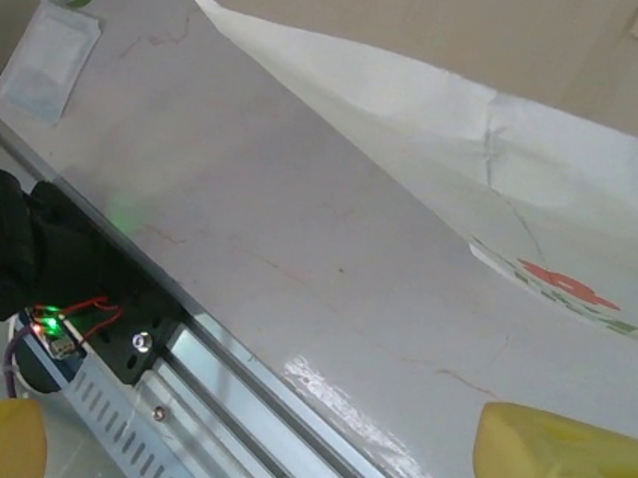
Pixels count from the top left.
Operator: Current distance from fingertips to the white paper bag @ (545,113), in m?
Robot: 0.062 m
